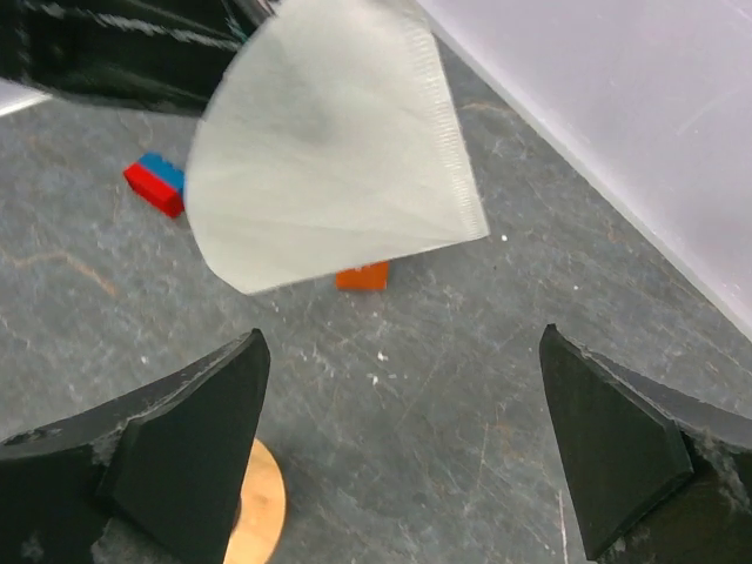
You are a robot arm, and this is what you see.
How much distance separates the camera from the white paper coffee filter in m? Digits only. 0.172
State the lateral offset of the white paper coffee filter with respect to the gripper tips. In m, please. 0.024 to the left
